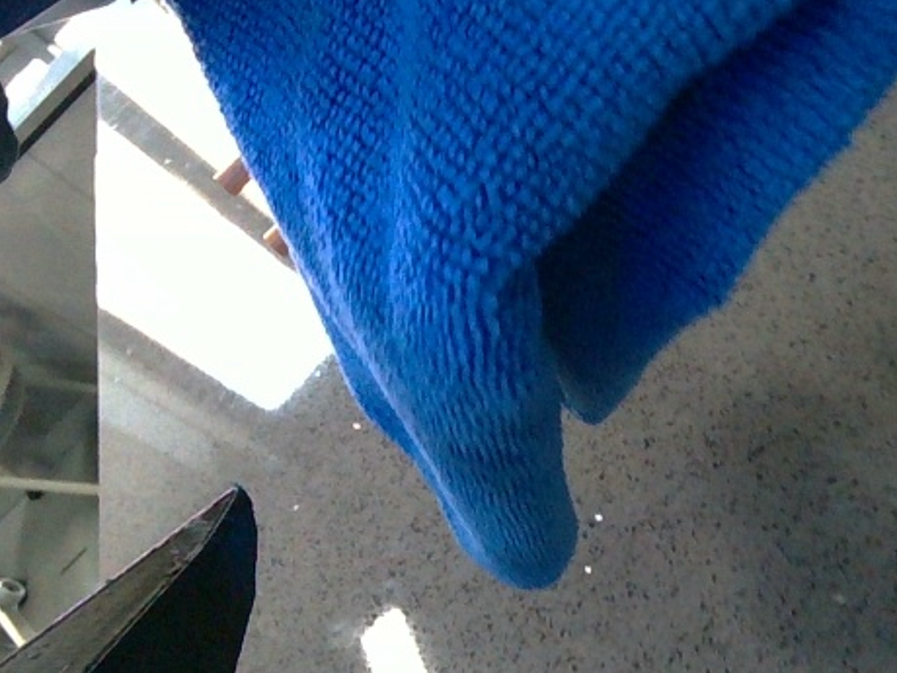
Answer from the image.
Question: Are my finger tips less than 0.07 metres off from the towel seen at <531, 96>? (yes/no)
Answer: Yes.

